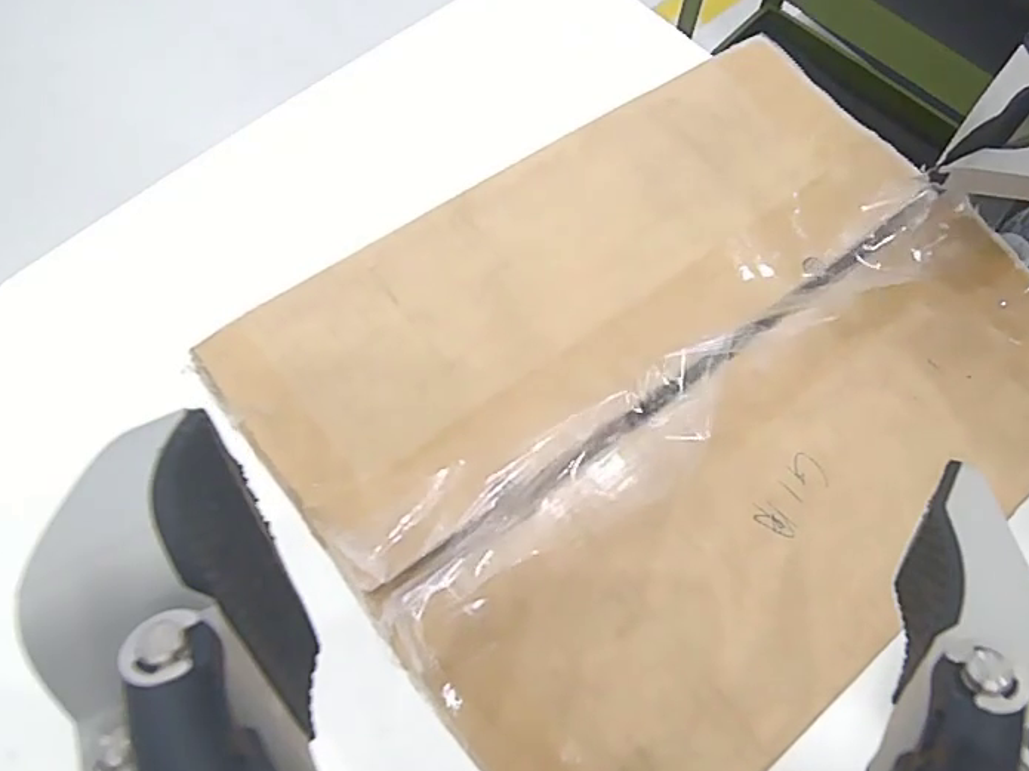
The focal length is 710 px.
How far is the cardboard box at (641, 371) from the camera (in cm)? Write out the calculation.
True size ≈ 24.0 cm
Edges: (492, 180), (867, 662)
Apparent size = sqrt((867 - 492)^2 + (662 - 180)^2) = 611 px
Distance = focal length * true size / apparent size = 710 * 24.0 / 611 = 27.9 cm
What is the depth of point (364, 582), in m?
0.231
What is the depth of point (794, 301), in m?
0.297
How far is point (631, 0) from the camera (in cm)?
58.3
